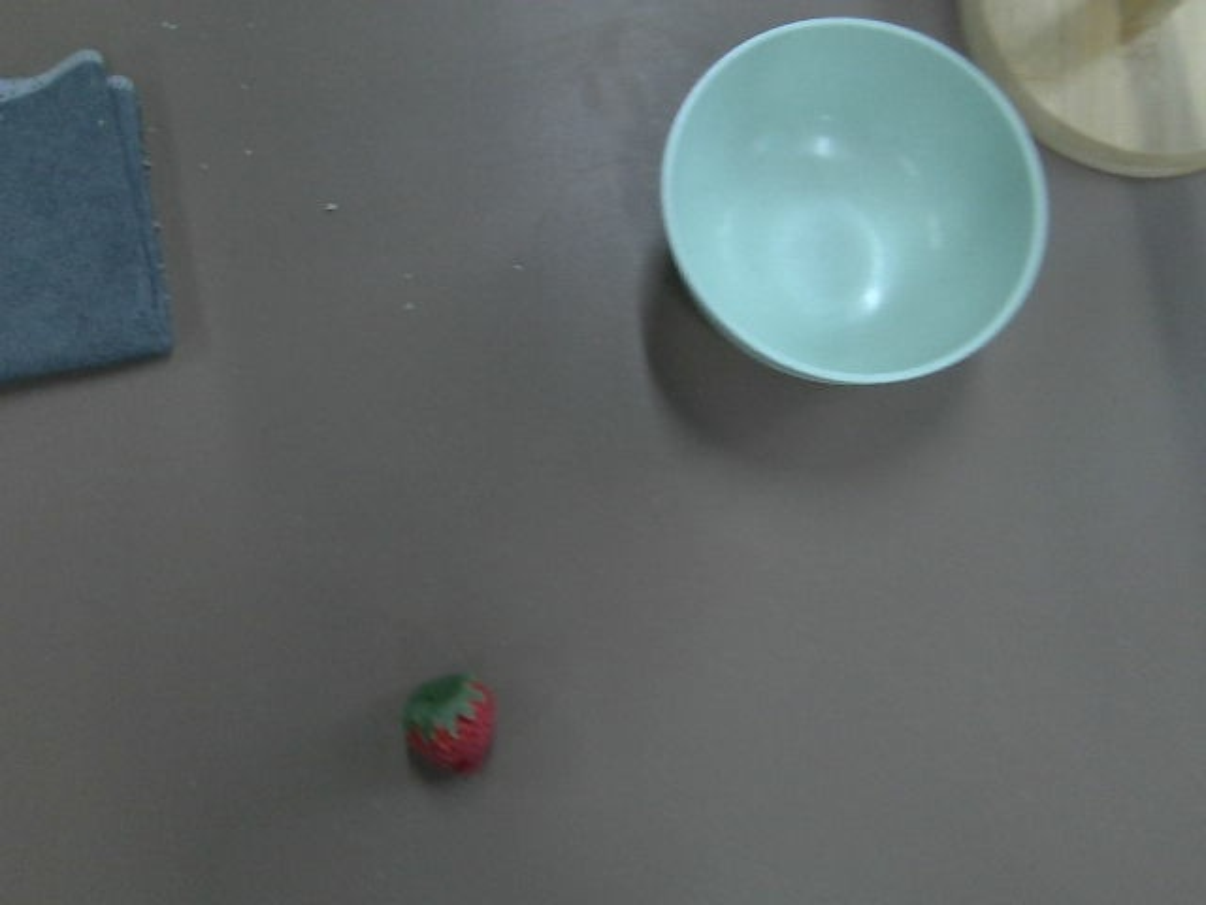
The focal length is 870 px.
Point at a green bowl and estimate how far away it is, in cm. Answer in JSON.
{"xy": [856, 189], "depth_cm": 35.1}
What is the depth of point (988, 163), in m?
0.320
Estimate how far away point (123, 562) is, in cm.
33.0
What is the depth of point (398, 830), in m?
0.318
